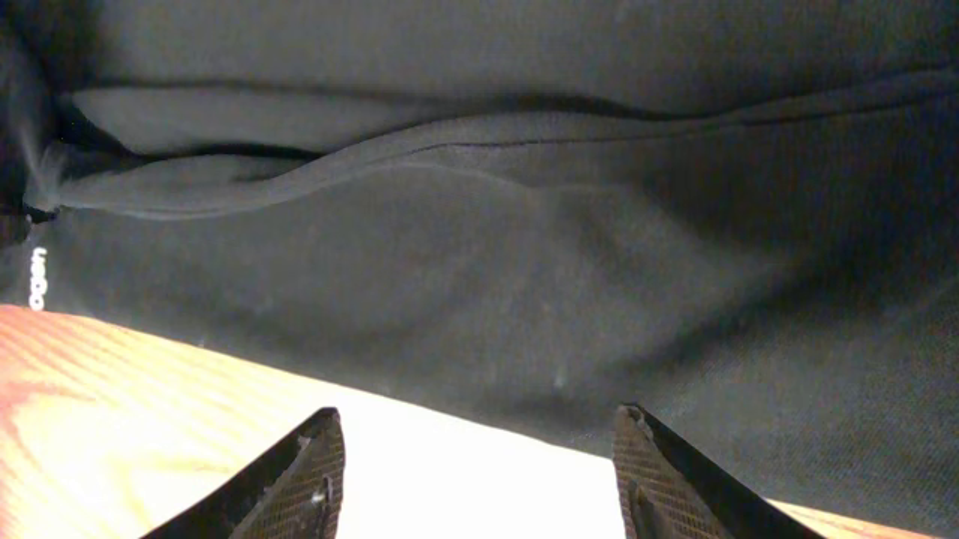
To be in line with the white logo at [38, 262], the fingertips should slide 25 centimetres left.
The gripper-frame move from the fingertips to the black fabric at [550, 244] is 3 centimetres right, 1 centimetre up and 8 centimetres forward.
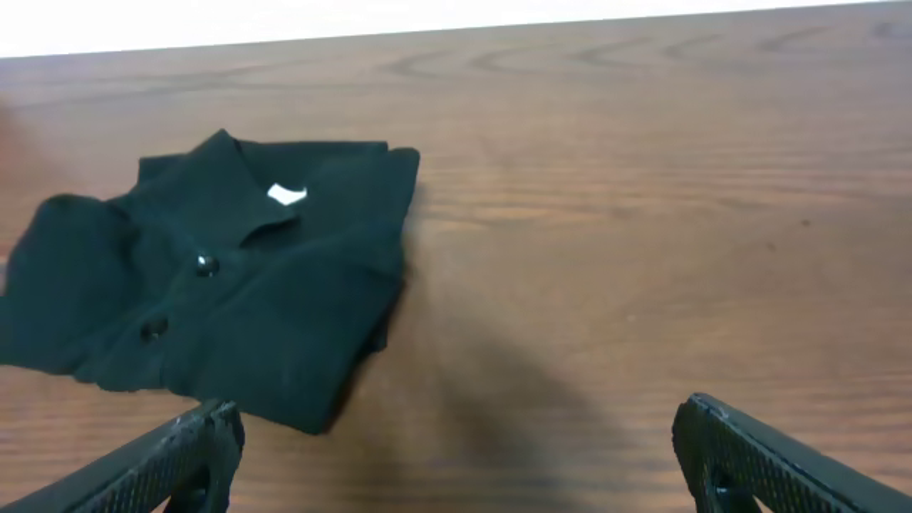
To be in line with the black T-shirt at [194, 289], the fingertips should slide 13 centimetres left.
